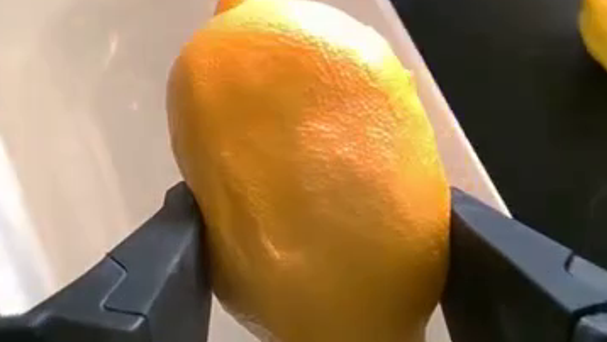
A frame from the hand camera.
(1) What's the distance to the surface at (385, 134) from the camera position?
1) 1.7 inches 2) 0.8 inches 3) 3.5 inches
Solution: 3
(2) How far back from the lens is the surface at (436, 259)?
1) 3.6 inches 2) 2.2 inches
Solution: 1
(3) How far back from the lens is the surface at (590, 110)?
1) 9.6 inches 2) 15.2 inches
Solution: 1
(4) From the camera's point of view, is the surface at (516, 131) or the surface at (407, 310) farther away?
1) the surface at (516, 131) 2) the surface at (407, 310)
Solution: 1
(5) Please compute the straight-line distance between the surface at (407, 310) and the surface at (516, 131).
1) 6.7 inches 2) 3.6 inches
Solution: 1
